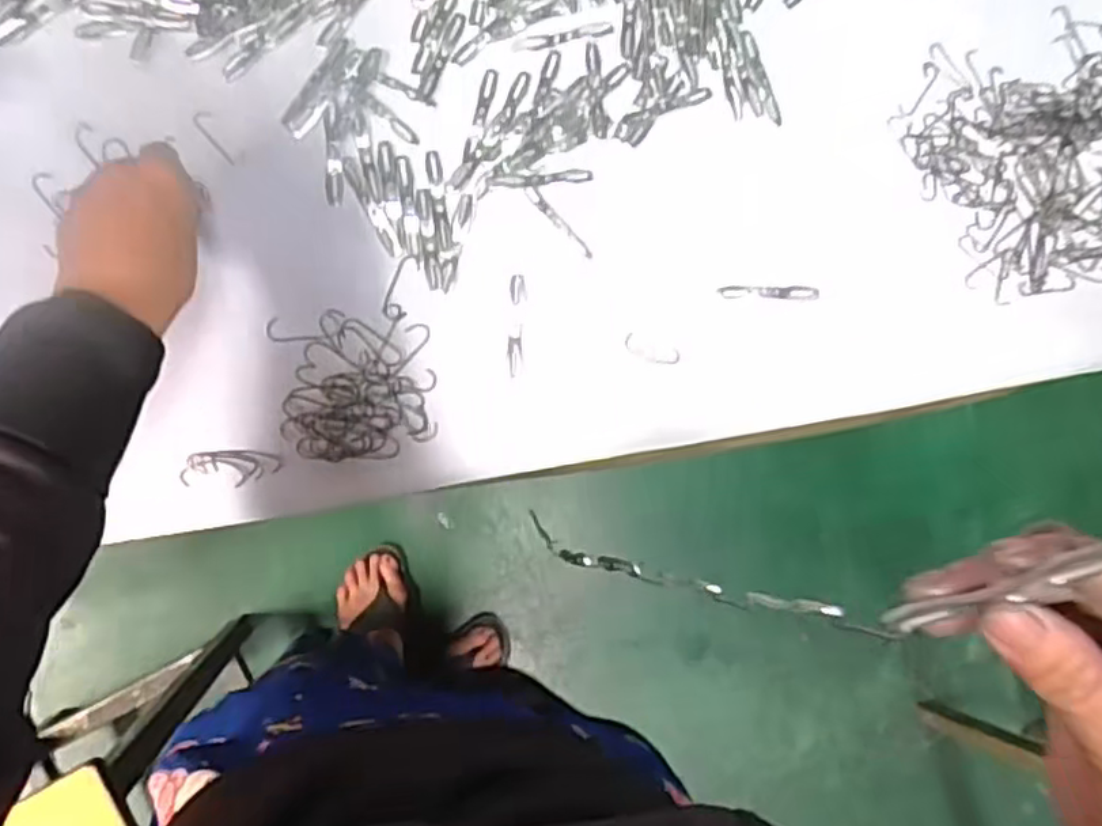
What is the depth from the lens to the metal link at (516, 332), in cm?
53.7
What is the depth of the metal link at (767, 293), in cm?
55.4
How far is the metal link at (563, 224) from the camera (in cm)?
54.4
